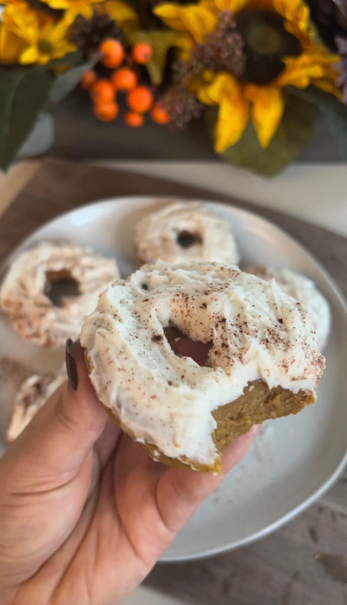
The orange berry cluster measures 5.7 cm across.
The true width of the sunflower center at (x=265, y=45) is 4.0 cm.
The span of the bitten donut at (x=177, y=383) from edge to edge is 7.8 cm.
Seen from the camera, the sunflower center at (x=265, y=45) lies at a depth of 37.7 cm.
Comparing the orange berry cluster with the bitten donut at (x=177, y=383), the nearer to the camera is the bitten donut.
